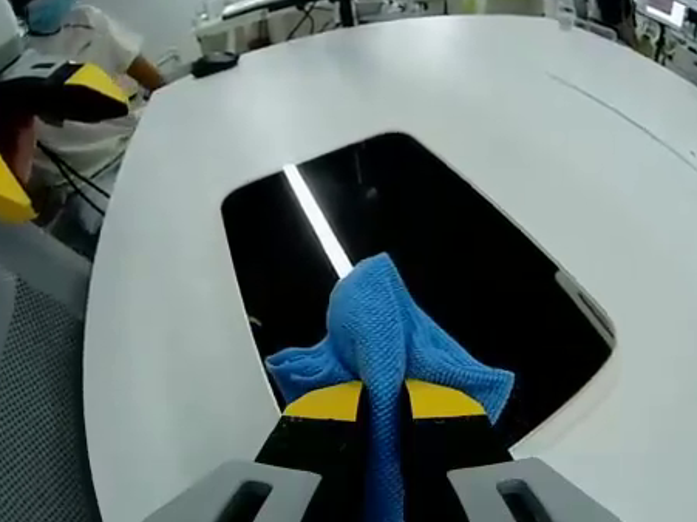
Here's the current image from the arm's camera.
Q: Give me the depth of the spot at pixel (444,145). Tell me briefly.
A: Depth: 0.248 m.
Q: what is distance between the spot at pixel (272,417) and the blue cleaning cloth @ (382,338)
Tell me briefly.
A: Close to 0.067 m.
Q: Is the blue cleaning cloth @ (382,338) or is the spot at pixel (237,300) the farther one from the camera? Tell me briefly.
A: The spot at pixel (237,300) sits farther back.
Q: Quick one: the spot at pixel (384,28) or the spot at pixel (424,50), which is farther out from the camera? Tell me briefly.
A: It would be the spot at pixel (384,28).
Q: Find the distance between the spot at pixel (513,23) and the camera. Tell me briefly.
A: 0.592 m from the camera.
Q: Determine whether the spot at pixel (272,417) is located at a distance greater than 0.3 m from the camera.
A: no
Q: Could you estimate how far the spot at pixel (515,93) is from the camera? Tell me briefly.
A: 0.307 m, roughly.
